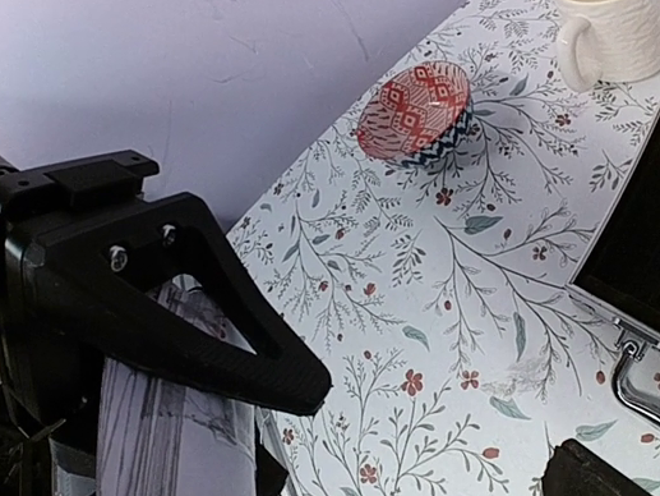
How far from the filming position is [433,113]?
0.414 metres

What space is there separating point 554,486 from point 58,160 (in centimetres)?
61.8

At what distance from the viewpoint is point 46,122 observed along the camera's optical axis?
469 millimetres

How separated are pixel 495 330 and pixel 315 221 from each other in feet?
0.806

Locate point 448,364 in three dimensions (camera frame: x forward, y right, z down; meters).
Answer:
(0.296, 0.084, 0.084)

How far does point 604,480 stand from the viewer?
0.215ft

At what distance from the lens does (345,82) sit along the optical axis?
590 mm

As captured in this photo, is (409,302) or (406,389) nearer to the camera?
(406,389)

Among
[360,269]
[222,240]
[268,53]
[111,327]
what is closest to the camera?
[111,327]

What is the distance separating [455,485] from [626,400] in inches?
4.82

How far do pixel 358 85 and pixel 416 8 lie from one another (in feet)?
0.474

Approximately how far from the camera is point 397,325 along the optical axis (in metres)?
0.342

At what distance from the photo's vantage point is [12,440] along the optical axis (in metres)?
2.621

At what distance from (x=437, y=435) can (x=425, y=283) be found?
122mm

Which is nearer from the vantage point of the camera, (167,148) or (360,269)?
(360,269)

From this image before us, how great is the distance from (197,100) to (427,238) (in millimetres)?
362

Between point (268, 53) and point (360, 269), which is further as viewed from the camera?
point (268, 53)

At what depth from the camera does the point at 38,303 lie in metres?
0.089

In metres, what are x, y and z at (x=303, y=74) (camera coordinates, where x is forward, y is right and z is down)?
(0.565, -0.039, -0.236)

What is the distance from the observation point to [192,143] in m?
0.567

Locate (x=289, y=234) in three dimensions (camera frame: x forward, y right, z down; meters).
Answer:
(0.496, -0.047, -0.015)

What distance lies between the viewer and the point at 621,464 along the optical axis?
0.188 metres

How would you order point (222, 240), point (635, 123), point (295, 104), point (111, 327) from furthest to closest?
point (295, 104) > point (635, 123) > point (222, 240) > point (111, 327)
